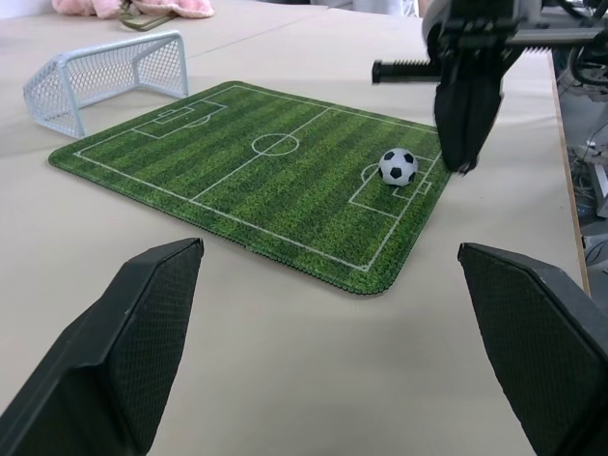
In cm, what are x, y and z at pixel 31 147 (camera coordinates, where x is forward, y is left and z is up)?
(26.2, 18.9, 5.6)

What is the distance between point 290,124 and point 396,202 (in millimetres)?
125

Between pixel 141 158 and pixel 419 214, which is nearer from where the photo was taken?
pixel 419 214

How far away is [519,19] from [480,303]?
0.567 ft

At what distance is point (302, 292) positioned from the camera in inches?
6.39

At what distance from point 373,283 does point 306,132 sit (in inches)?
6.26

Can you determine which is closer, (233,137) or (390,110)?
(233,137)

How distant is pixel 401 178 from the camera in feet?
0.731

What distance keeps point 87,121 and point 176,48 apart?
0.315 feet

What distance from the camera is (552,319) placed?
6.6 cm

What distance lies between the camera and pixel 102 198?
21.5 cm

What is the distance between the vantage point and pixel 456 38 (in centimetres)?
19.8

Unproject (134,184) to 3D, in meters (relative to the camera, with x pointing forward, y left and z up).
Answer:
(0.223, 0.099, 0.026)

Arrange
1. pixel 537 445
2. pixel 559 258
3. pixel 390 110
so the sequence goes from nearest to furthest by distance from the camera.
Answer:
pixel 537 445
pixel 559 258
pixel 390 110

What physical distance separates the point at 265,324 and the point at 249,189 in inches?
3.74

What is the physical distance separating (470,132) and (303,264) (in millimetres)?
121

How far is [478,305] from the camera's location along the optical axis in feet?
0.308

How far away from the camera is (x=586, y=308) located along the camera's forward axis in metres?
0.064

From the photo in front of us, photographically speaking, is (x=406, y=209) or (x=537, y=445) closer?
(x=537, y=445)

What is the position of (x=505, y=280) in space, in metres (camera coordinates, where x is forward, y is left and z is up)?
(0.081, -0.043, -0.011)

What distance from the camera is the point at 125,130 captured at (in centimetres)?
28.1

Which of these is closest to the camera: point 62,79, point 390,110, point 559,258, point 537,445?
point 537,445

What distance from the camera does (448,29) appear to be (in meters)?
0.198
